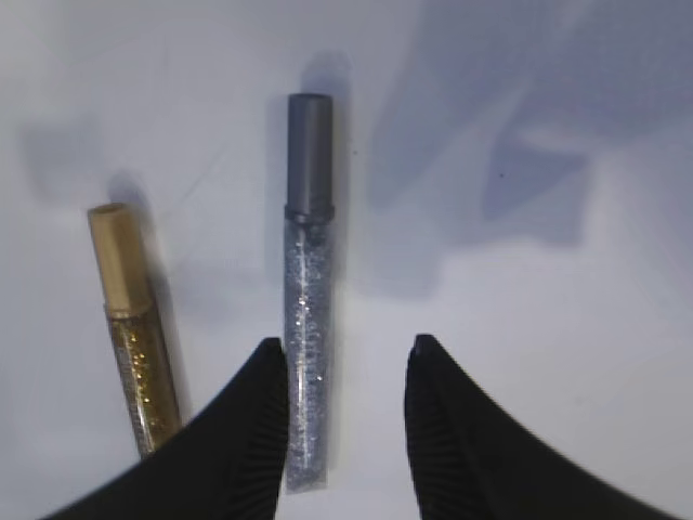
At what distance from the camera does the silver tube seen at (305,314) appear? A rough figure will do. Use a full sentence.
Relative to the camera, the silver tube seen at (305,314) sits at a depth of 158 mm.
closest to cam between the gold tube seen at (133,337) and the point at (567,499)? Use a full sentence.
Of the gold tube seen at (133,337) and the point at (567,499), the camera is closer to the point at (567,499).
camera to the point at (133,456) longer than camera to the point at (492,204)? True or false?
True
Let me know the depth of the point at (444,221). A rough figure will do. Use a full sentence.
The camera sees the point at (444,221) at a depth of 150 mm.
